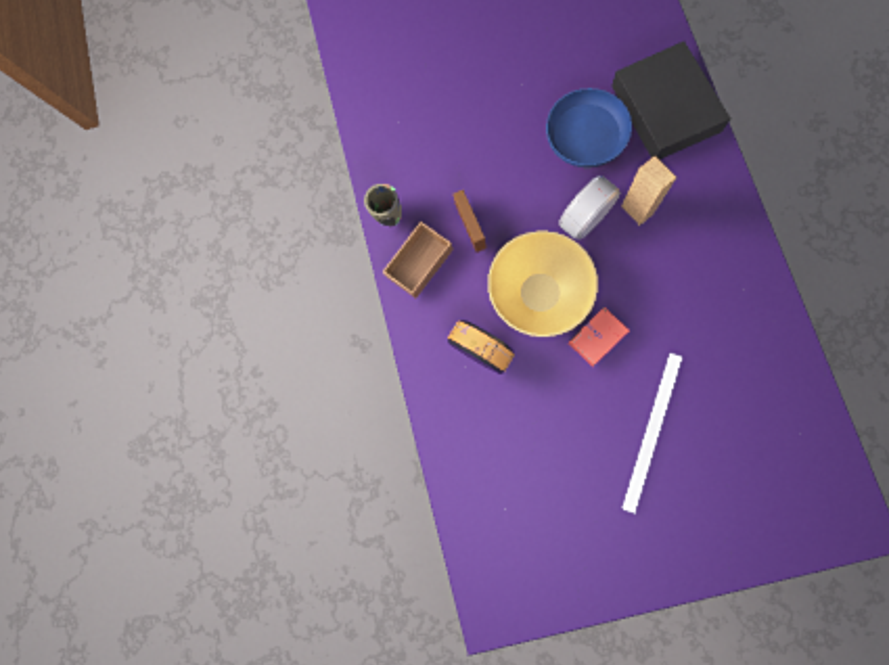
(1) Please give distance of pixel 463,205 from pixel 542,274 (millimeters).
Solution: 145 mm
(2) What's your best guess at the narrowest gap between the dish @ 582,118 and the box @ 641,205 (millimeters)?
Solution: 54 mm
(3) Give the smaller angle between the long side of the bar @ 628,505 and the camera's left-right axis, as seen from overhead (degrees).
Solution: 70°
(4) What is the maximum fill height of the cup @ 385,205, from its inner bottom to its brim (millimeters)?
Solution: 70 mm
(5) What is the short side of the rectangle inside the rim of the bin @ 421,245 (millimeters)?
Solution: 48 mm
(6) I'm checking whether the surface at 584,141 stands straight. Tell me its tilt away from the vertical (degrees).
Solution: 90°
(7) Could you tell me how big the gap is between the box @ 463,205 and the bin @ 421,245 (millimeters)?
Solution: 28 mm
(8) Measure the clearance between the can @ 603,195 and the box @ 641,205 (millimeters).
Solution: 9 mm
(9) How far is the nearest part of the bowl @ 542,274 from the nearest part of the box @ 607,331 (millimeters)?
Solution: 21 mm
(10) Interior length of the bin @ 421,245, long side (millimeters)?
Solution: 83 mm
